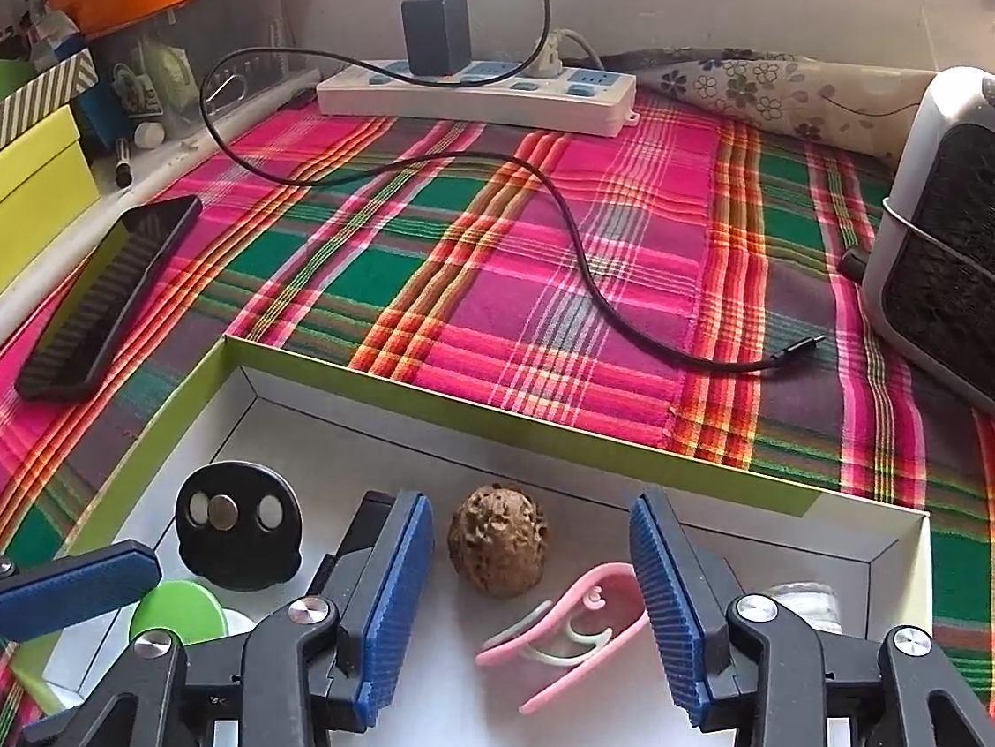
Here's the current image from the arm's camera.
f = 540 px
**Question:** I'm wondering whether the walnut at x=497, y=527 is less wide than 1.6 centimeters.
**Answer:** nope

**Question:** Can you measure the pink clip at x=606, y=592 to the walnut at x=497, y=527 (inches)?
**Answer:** about 1.3 inches

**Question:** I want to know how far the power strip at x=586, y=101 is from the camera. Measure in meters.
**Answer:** about 0.331 meters

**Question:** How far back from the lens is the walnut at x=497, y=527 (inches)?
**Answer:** about 5.3 inches

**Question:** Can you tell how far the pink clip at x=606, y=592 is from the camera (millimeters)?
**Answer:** about 134 millimeters

